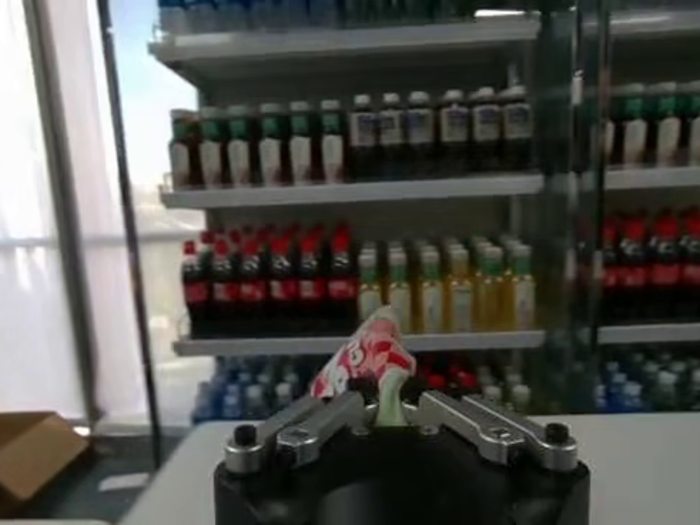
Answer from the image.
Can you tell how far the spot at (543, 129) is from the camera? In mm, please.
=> It's 1055mm away.
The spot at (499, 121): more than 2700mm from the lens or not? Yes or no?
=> No.
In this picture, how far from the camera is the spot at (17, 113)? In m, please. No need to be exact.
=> About 1.76m from the camera.
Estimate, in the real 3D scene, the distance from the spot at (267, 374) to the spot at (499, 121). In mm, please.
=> They're about 857mm apart.
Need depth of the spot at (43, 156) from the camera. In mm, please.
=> 1779mm or so.
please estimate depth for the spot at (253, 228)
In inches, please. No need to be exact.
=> Roughly 53in.
